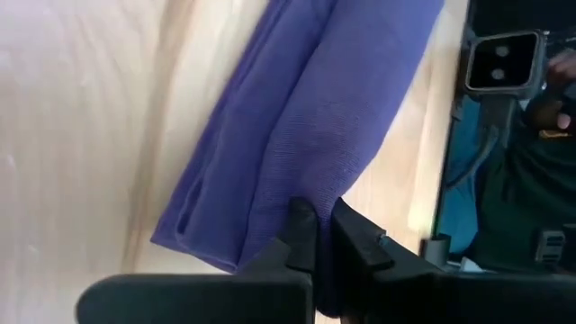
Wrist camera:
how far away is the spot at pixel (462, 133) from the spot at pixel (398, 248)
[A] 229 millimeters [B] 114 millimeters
A
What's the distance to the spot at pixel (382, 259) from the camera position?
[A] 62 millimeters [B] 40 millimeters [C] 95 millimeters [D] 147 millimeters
A
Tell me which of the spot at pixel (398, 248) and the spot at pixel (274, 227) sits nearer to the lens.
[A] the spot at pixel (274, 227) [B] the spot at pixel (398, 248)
B
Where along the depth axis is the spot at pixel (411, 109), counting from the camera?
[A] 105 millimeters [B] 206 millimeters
B
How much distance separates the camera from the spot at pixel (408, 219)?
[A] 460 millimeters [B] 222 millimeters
B
